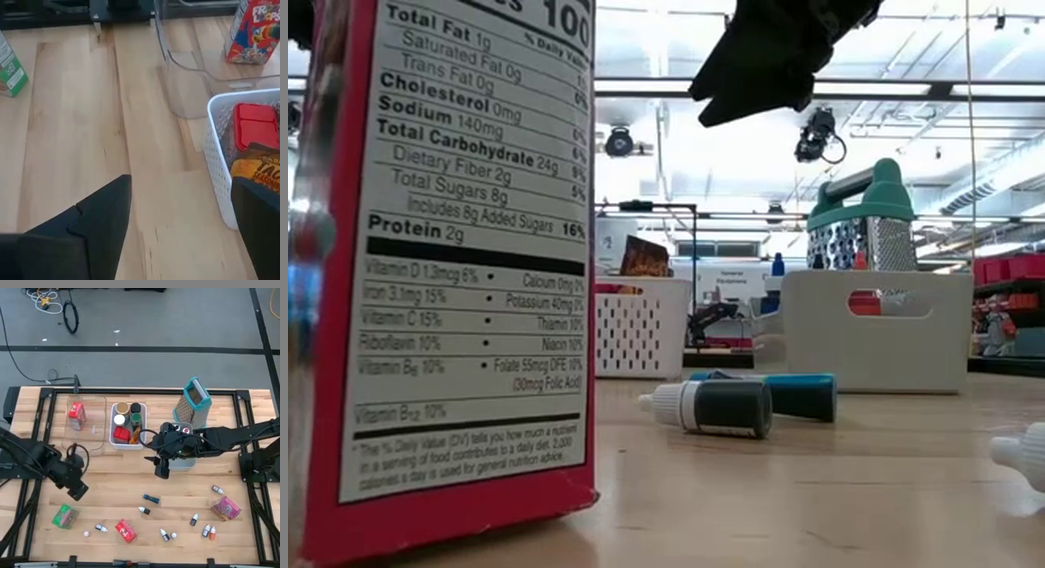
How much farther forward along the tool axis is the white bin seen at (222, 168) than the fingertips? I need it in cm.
14.1
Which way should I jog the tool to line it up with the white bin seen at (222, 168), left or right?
right
